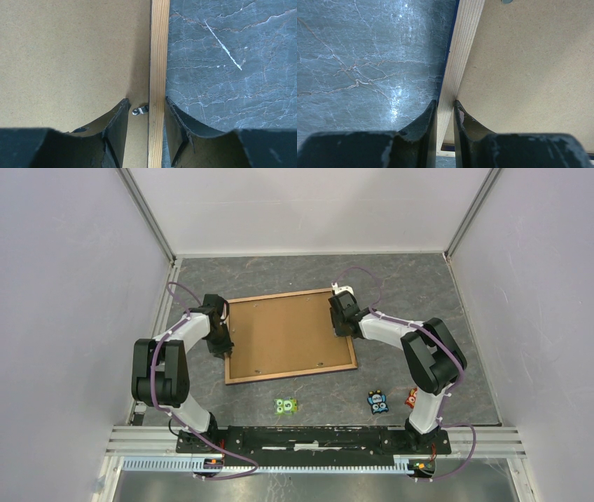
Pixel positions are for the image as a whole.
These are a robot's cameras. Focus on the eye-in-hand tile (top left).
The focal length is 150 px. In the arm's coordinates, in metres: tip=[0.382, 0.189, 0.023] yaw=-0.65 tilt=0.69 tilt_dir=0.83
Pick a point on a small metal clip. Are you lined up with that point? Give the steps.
Small metal clip: pixel (139, 111)
Where the gripper would land if lowered vertically: (145, 97)
Offset right in the picture ≈ -0.006 m
Offset up in the picture ≈ -0.015 m
Picture right, in the arm's axes = (cos(yaw), sin(yaw)) = (cos(-0.65), sin(-0.65)) = (0.796, -0.605)
Picture up, in the arm's axes = (-sin(yaw), cos(yaw)) = (0.605, 0.796)
Move = offset right · picture right + offset up · picture up = -0.006 · (0.796, -0.605) + (-0.015) · (0.605, 0.796) = (-0.014, -0.008) m
Target = tip + move = (0.382, 0.189) + (-0.014, -0.008) = (0.368, 0.181) m
Distance to move = √((-0.014)² + (-0.008)²) = 0.016 m
Lined up (within 0.02 m)? 0.016 < 0.02, so yes
